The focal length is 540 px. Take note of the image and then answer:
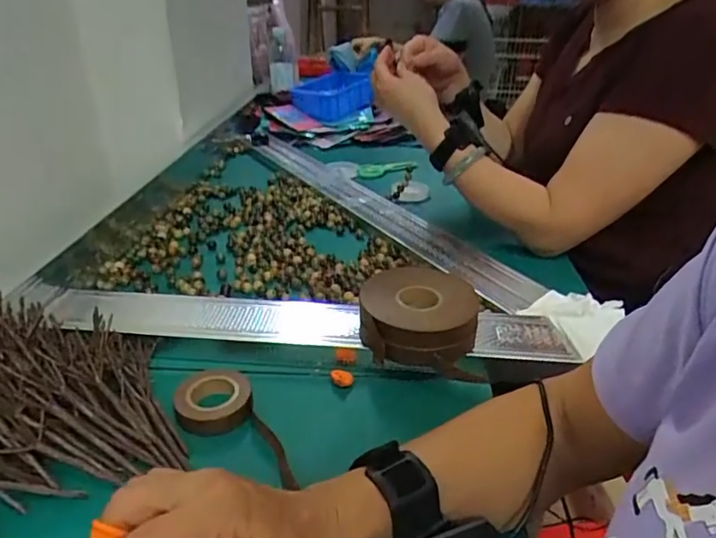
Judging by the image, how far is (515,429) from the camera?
38.0 centimetres

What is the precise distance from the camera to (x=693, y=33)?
634 mm

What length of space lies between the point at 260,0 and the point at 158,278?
3.976 feet

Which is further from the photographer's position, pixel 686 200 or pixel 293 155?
pixel 293 155

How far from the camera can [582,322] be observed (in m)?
0.549

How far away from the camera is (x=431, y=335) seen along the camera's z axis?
47.1cm

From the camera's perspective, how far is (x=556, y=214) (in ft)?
2.179

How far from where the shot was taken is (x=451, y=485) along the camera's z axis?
0.354 m

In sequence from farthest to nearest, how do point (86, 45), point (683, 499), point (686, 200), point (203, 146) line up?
1. point (203, 146)
2. point (86, 45)
3. point (686, 200)
4. point (683, 499)

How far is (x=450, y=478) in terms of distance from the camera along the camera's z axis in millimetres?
356

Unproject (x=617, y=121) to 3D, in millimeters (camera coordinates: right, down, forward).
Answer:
(314, -179, 660)

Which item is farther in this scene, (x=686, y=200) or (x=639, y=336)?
(x=686, y=200)

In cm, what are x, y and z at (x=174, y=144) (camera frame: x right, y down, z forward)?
(-43.0, -29.2, 127.5)

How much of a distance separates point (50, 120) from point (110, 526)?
1.131 metres

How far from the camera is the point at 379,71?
726mm

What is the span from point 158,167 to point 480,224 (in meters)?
0.928

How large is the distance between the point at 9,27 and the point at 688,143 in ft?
3.394

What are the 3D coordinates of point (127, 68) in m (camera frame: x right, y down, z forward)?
(-0.401, -0.349, 0.945)

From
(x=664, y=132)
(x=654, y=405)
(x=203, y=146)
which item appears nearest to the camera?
(x=654, y=405)

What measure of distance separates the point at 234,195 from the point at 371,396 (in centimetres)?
50.2

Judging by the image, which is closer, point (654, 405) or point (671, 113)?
point (654, 405)

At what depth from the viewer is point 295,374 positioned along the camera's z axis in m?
0.518

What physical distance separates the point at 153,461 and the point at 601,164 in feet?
1.904
